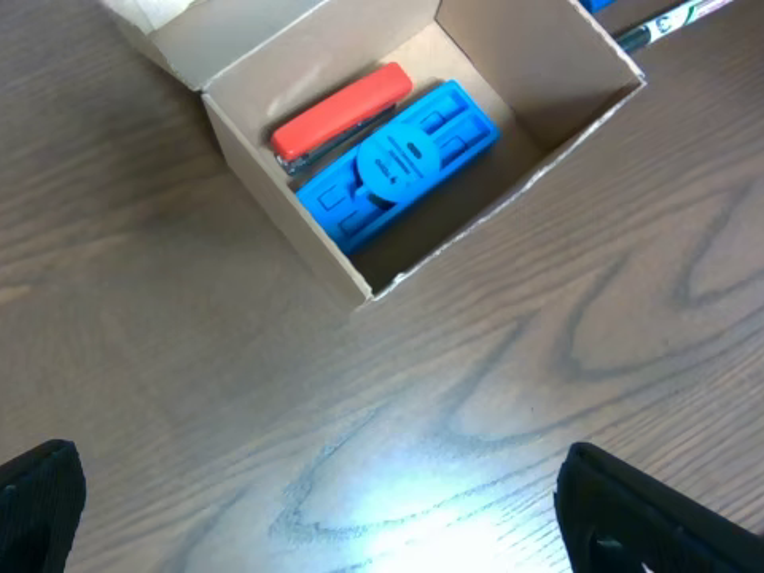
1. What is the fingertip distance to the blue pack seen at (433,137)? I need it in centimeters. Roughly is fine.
approx 29 cm
